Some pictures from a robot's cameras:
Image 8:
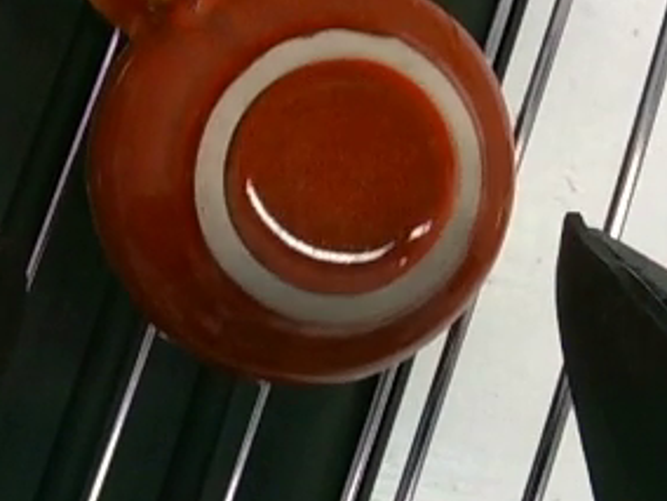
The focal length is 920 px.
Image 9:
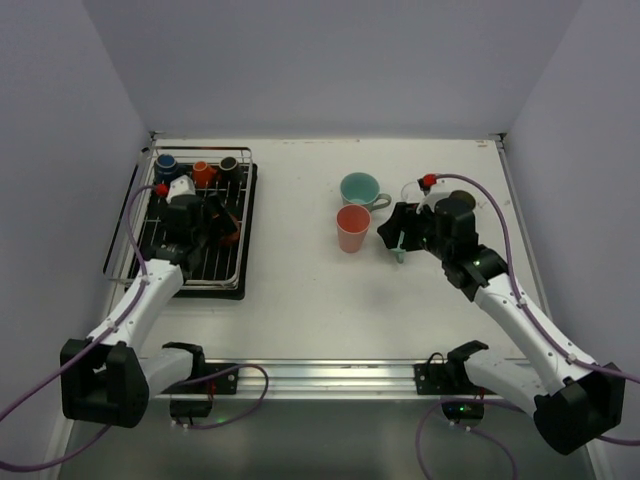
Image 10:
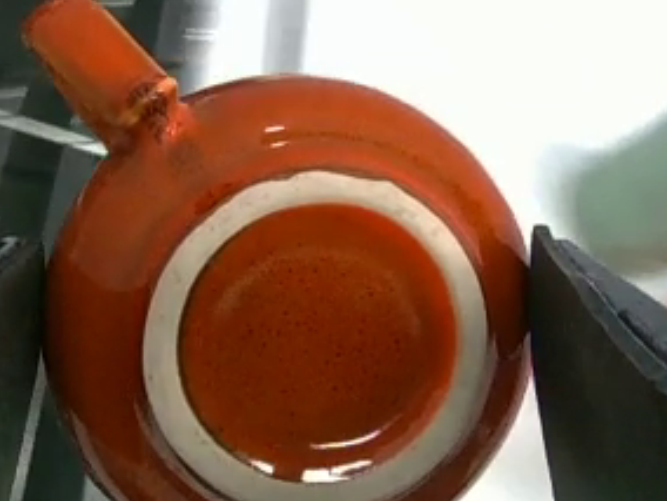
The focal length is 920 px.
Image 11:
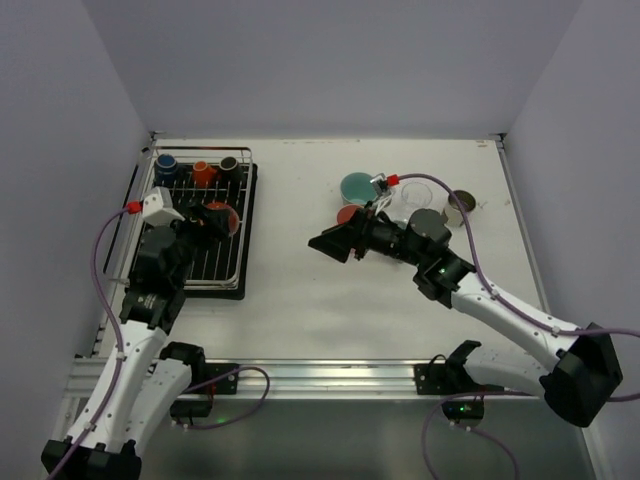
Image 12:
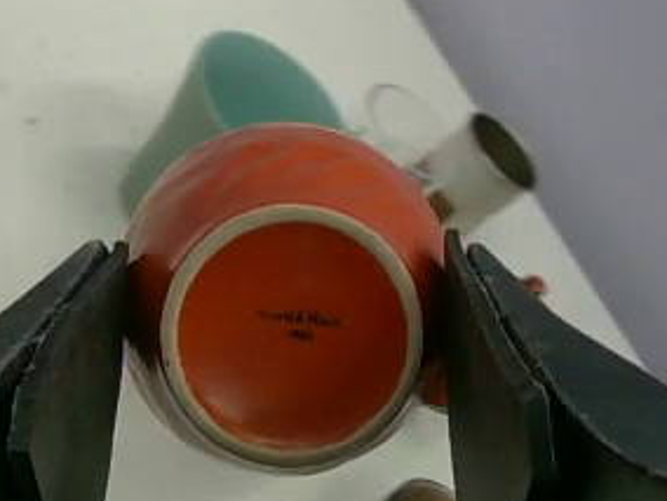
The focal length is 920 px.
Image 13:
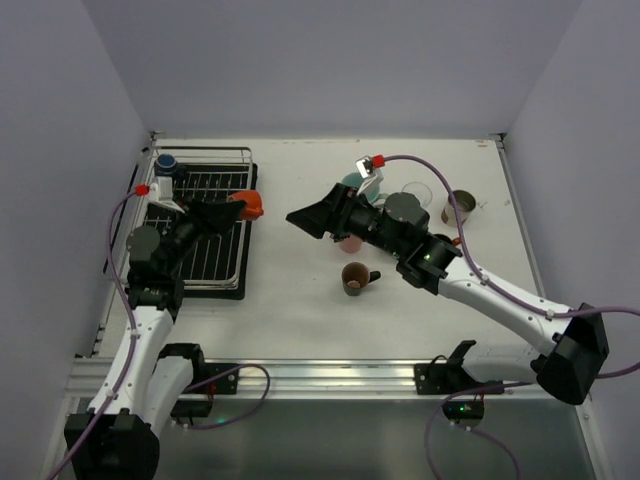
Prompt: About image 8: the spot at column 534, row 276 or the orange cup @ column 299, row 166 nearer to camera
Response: the orange cup @ column 299, row 166

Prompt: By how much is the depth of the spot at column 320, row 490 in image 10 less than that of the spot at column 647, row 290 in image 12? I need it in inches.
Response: 30.6 in

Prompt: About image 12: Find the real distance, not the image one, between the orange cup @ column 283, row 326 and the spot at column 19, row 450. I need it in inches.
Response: 1.8 in

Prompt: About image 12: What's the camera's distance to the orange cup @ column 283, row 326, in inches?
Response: 5.1 in

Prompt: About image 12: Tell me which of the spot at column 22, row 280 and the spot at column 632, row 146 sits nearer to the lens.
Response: the spot at column 22, row 280

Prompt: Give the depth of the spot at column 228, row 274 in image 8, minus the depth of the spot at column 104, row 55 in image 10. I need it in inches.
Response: 0.8 in

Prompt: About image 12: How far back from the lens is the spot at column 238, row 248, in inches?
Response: 5.0 in

